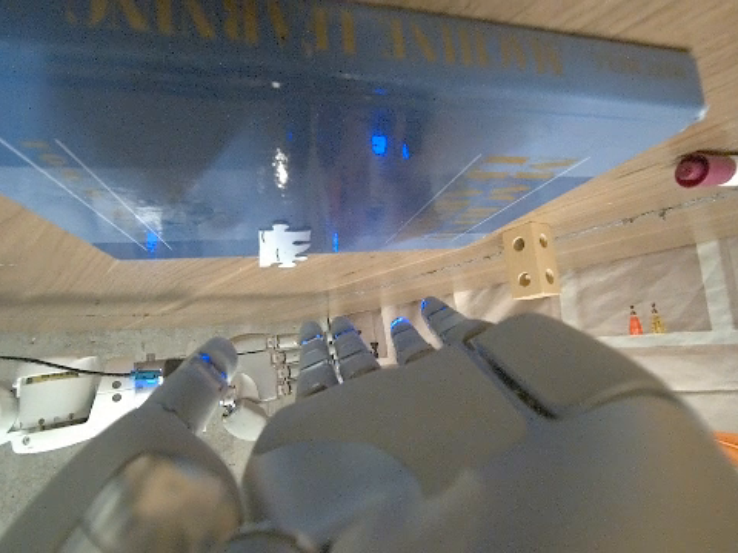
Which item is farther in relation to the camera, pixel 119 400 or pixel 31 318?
pixel 31 318

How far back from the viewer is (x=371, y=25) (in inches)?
3.62

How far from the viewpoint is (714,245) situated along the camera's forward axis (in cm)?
47.1

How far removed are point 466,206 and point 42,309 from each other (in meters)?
0.515

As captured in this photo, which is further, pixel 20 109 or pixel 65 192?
pixel 65 192

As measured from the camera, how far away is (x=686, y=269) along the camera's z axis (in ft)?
1.597

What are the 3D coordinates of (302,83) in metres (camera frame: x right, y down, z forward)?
(-0.017, -0.045, 0.088)

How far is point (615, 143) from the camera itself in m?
0.134

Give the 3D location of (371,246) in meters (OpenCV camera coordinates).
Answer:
(0.001, -0.019, 0.238)

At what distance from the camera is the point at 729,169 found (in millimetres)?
202

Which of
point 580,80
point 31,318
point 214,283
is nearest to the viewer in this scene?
point 580,80

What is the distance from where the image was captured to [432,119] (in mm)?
107

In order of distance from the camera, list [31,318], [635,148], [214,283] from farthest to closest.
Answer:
[31,318]
[214,283]
[635,148]

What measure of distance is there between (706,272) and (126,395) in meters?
0.762

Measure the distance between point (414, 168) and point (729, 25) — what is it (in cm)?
10.7

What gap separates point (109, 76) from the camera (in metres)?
0.078

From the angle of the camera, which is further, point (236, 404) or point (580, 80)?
point (236, 404)

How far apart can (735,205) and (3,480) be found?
4.053 feet

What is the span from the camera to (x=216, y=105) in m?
0.091

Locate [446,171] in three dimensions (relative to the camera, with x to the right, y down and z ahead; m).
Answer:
(0.031, -0.039, 0.141)

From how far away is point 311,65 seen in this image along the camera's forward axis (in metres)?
0.087

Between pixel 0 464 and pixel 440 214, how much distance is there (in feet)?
3.359

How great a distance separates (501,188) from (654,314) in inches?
19.45
